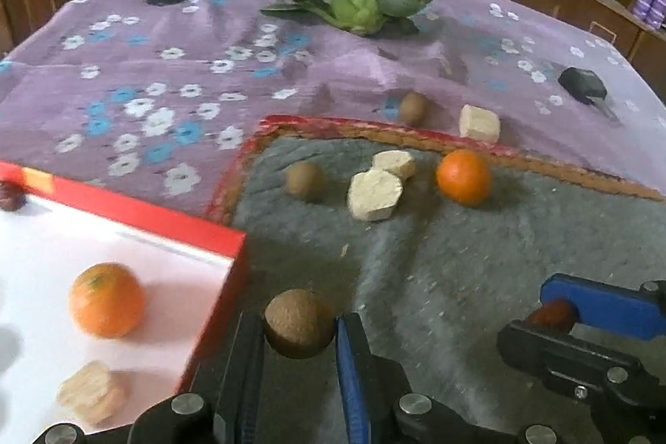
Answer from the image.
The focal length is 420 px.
Would turning the camera left swing it away from or toward the orange round mandarin at [107, 300]? Answer: toward
If a marble started at the orange round mandarin at [107, 300] and rolled straight toward the right edge of the photo, would it cross the photo's centre line? Answer: yes
Suppose the purple flowered cloth at [141, 70] gets flicked horizontally so it crosses the whole picture before leaving. Does it go right or left? Answer: right
